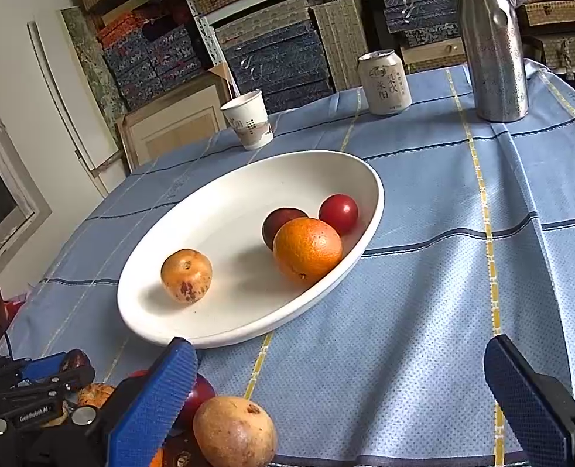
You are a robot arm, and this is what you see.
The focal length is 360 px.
Length of the straight line joining the spot at (x=209, y=411) and the spot at (x=194, y=164)?
[A] 102.2 inches [B] 47.1 inches [C] 21.7 inches [D] 10.0 inches
Answer: C
How far away from the viewer does the spot at (x=144, y=10) sit?
[A] 19.3 inches [B] 57.2 inches [C] 33.2 inches
Answer: B
So how far away from us is the spot at (x=194, y=164) in this picture?
[A] 25.7 inches [B] 12.3 inches
Answer: A
depth of the spot at (x=209, y=411)
[A] 4.1 inches [B] 2.6 inches [C] 6.4 inches
Answer: C
Distance from camera: which is greater, the spot at (x=293, y=65) or the spot at (x=417, y=175)?
[A] the spot at (x=293, y=65) [B] the spot at (x=417, y=175)
Answer: A
